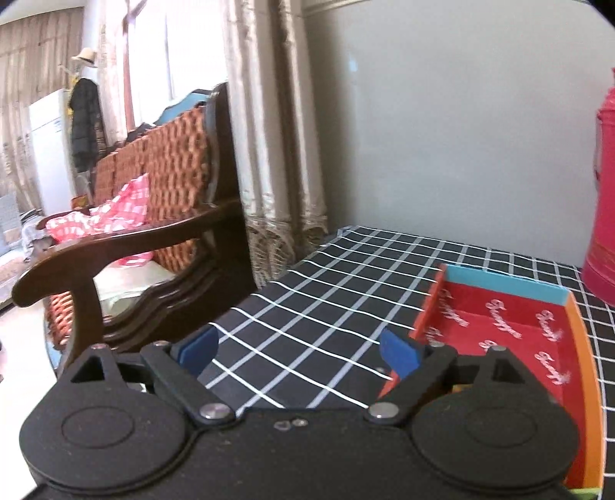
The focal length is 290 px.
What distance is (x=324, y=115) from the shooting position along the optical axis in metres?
0.59

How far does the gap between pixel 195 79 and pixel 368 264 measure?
1052mm

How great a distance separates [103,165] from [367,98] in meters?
1.61

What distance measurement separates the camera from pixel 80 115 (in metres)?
1.32

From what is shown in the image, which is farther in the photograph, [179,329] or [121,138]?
[121,138]

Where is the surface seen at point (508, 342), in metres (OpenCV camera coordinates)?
(0.220, 0.086, 0.237)

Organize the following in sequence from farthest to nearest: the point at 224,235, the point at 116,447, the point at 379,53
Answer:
the point at 224,235, the point at 379,53, the point at 116,447

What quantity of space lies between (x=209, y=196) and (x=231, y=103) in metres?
0.24

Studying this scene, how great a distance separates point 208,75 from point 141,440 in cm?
117.3

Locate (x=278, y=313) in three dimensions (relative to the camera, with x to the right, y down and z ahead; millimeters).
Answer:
(-28, 64, 348)

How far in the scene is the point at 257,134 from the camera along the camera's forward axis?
0.53m

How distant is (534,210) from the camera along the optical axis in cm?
38.5

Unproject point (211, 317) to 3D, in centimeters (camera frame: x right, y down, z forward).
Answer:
(-22.7, 14.3, 69.2)

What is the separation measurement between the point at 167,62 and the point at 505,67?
4.457 ft

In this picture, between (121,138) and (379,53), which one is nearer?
(379,53)

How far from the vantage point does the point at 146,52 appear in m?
1.11

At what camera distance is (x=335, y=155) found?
2.023 feet

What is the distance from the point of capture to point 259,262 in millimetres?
656

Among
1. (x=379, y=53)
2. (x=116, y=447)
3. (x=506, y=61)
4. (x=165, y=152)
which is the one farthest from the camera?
(x=165, y=152)

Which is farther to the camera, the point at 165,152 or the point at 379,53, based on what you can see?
the point at 165,152

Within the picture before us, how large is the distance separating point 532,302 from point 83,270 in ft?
2.24

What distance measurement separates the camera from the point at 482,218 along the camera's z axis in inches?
18.09

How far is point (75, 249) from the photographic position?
0.40m
